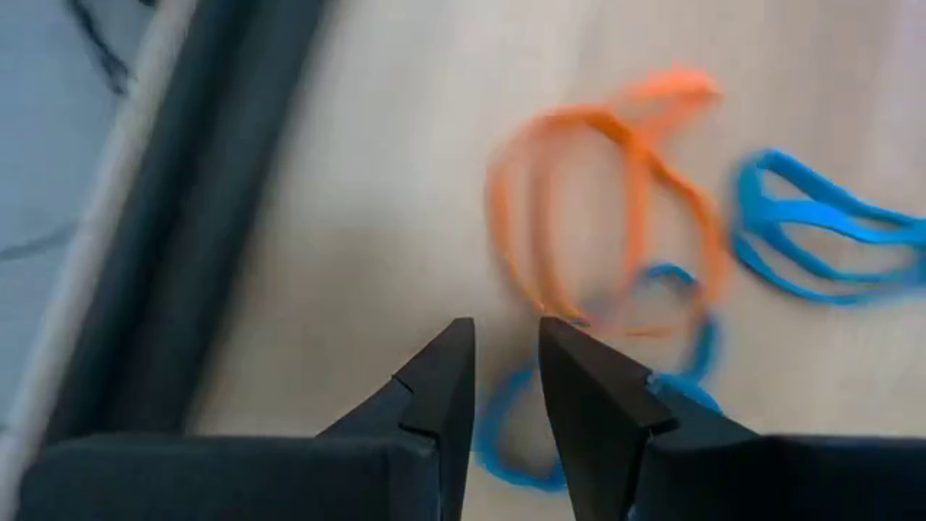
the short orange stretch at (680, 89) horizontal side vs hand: Right.
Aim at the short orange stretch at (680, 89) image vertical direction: Up.
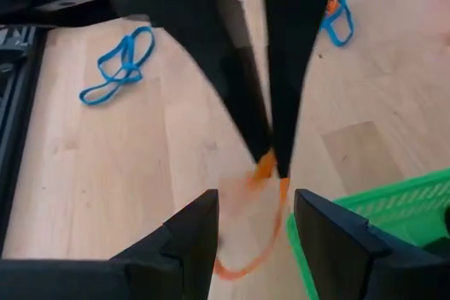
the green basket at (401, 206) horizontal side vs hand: Right.
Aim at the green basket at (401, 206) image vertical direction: Down.
